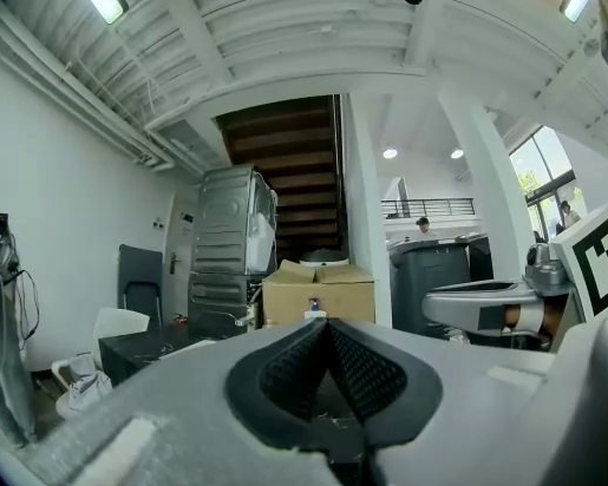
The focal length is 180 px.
If I'm looking through this camera, how far away is the spot at column 359, row 315? In cm, please.

73 centimetres.

which is nearer, the spot at column 299, row 241 or the spot at column 268, row 166

The spot at column 268, row 166.

Can you tell how far the spot at column 176, row 264 is from the camera? In cm, please.

256 centimetres.

Depth check: which is nearer the camera, the spot at column 456, row 169 or the spot at column 188, row 276?

The spot at column 188, row 276.

What's the depth to the spot at column 403, row 198? In cm, please.

636 centimetres.

